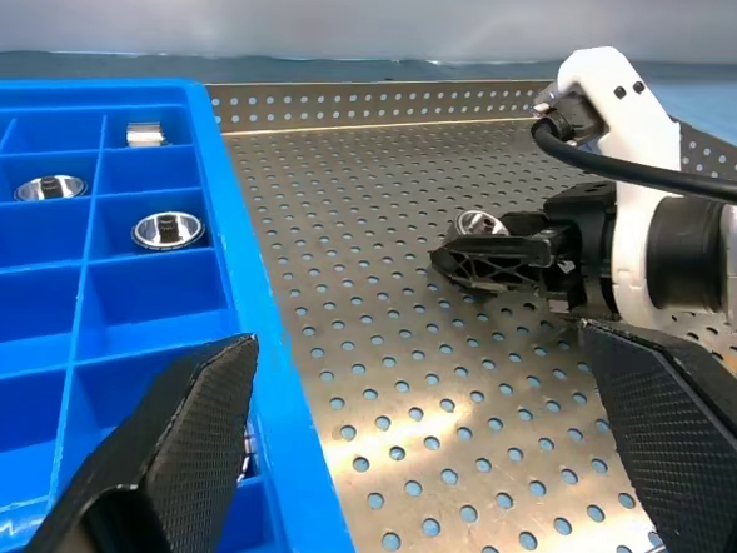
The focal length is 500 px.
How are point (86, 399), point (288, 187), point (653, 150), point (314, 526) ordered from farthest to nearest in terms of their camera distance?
point (288, 187)
point (653, 150)
point (86, 399)
point (314, 526)

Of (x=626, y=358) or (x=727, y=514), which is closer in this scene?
(x=727, y=514)

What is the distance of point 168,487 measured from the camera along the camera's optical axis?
0.064 m

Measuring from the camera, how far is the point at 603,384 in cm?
9.8

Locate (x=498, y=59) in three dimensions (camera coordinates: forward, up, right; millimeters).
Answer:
(671, 297, 178)

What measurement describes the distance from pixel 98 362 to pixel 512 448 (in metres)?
0.170

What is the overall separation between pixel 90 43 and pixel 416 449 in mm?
542

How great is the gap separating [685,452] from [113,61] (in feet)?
1.949

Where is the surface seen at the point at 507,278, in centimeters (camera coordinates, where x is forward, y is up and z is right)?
(26.7, -0.1, 7.5)

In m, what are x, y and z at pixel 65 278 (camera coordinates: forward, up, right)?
(0.198, -0.001, -0.121)

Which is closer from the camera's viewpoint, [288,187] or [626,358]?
[626,358]

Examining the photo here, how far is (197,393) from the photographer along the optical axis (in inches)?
2.95

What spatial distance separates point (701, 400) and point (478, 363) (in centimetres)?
19.0

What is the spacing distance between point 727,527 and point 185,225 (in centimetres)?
23.7

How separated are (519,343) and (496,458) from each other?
0.074 m

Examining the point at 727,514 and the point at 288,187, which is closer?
the point at 727,514

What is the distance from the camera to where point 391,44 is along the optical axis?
23.89 inches

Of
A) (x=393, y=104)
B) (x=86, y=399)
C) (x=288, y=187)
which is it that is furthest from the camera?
(x=393, y=104)

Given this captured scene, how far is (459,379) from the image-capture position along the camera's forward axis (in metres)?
0.247

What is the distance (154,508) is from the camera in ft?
0.201

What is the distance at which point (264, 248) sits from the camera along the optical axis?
311mm

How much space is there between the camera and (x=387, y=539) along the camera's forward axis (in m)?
0.186

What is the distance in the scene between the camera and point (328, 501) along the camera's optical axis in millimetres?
118
